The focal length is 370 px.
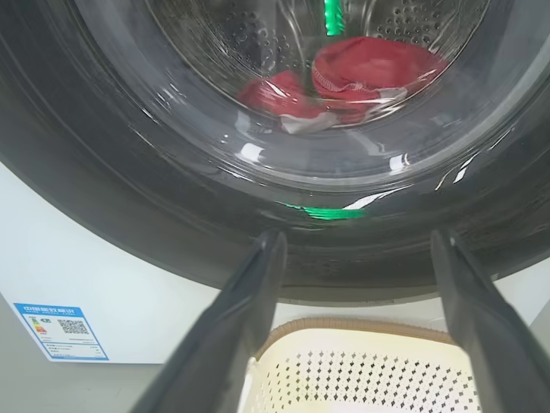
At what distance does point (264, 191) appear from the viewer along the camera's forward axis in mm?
296

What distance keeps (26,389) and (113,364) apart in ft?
0.30

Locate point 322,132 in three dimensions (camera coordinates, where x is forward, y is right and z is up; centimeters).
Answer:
(33.5, 4.3, 6.8)

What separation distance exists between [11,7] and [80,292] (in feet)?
0.89

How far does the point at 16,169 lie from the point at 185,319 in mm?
221

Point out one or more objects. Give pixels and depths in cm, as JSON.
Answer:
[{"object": "washing machine door", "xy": [23, 142], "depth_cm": 26.2}, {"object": "clothes", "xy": [366, 70], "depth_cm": 32.4}]

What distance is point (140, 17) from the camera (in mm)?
284

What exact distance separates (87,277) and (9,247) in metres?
0.07

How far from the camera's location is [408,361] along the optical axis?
393 mm

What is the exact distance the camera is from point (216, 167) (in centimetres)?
29.9

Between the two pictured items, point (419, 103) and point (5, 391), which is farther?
point (5, 391)

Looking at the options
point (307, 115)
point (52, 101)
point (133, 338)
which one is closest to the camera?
point (52, 101)

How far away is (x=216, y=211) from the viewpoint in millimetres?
293

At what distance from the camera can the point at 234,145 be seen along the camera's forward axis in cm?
30.9

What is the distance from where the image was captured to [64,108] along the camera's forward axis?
10.08 inches

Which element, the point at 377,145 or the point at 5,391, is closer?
the point at 377,145

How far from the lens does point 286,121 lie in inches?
13.27

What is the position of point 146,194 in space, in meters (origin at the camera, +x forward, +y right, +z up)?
(0.284, -0.089, 0.009)
